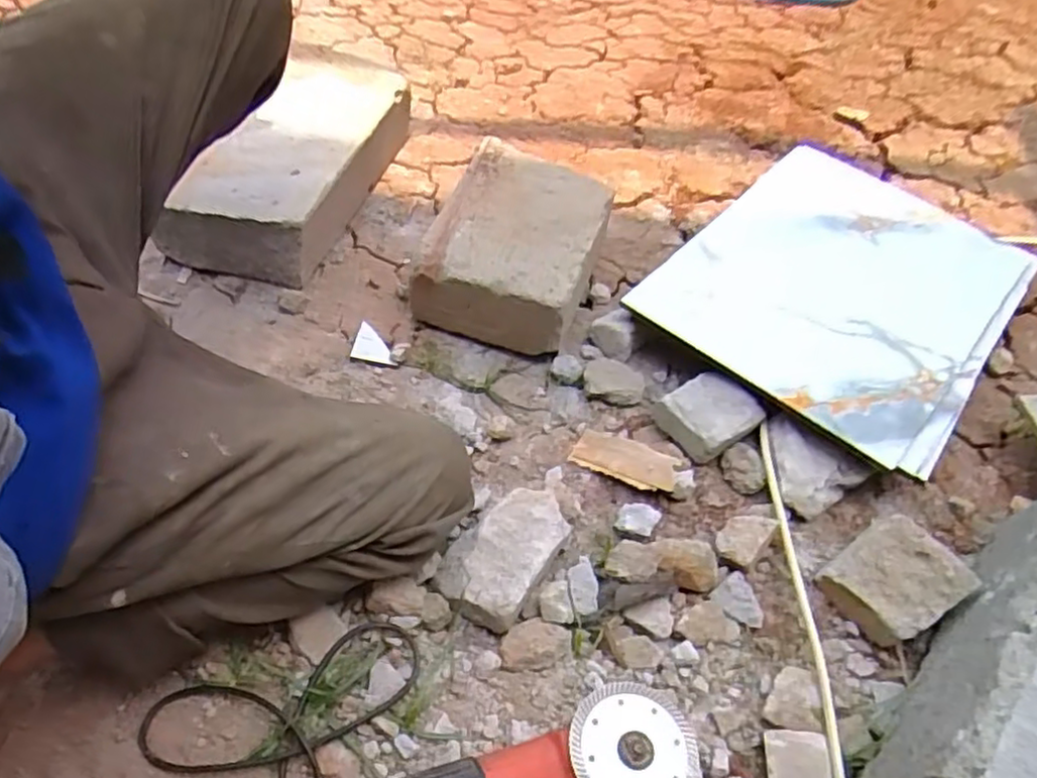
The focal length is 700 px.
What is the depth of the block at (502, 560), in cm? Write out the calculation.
Edge pixels: (549, 490), (469, 620)
Real size ~ 15.5 cm
Apparent size = sqrt((549 - 469)**2 + (620 - 490)**2) = 153 px
Distance from the camera = focal length * real size / apparent size = 700 * 15.5 / 153 = 70.9 cm
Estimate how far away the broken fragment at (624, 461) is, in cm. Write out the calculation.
Edge pixels: (576, 441), (677, 482)
Real size ~ 12.7 cm
Apparent size = sqrt((677 - 576)**2 + (482 - 441)**2) = 109 px
Distance from the camera = focal length * real size / apparent size = 700 * 12.7 / 109 = 81.6 cm
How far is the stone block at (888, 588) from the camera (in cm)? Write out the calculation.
Edge pixels: (859, 629), (948, 547)
Real size ~ 12.5 cm
Apparent size = sqrt((948 - 859)**2 + (629 - 547)**2) = 121 px
Distance from the camera = focal length * real size / apparent size = 700 * 12.5 / 121 = 72.3 cm
